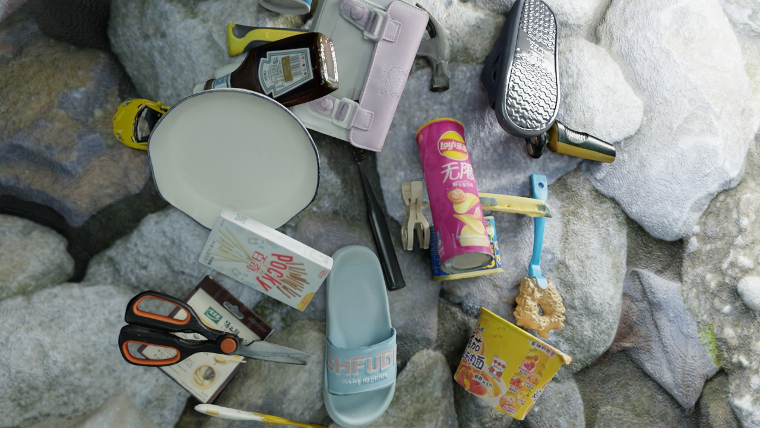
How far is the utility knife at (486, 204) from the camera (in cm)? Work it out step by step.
Opposite edges: (422, 196), (550, 209)
True size across the view ≈ 19.4 cm
Size in pixels = √((550 − 422)² + (209 − 196)²) = 129 px
Focal length ≈ 540 px
Distance from the camera = focal length × true size ÷ size in pixels = 540 × 19.4 ÷ 129 = 81.2 cm
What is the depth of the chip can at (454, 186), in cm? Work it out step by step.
Opposite edges: (438, 118), (468, 271)
True size across the view ≈ 21.3 cm
Size in pixels = √((468 − 438)² + (271 − 118)²) = 156 px
Distance from the camera = focal length × true size ÷ size in pixels = 540 × 21.3 ÷ 156 = 73.7 cm
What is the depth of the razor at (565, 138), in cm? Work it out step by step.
Opposite edges: (525, 140), (613, 146)
True size across the view ≈ 14.1 cm
Size in pixels = √((613 − 525)² + (146 − 140)²) = 88 px
Distance from the camera = focal length × true size ÷ size in pixels = 540 × 14.1 ÷ 88 = 86.5 cm
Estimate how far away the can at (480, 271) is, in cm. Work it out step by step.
Opposite edges: (430, 254), (498, 243)
True size across the view ≈ 10.0 cm
Size in pixels = √((498 − 430)² + (254 − 243)²) = 69 px
Distance from the camera = focal length × true size ÷ size in pixels = 540 × 10.0 ÷ 69 = 78.3 cm
